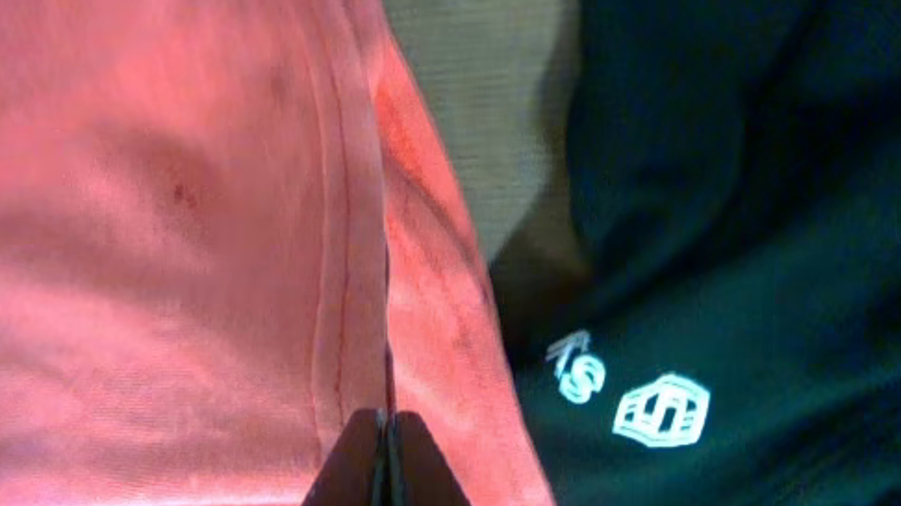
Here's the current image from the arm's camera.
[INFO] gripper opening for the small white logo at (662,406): 22 millimetres
